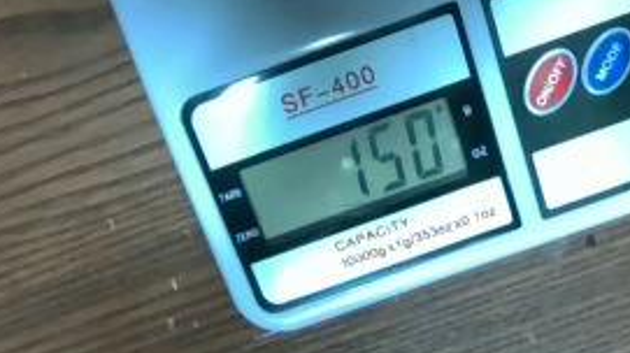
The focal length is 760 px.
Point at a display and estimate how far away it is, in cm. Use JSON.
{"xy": [391, 156], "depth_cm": 18.1}
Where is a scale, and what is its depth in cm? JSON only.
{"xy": [447, 84], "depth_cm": 17.7}
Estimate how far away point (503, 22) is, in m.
0.173
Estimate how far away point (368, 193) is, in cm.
18.4
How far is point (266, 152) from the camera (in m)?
0.179
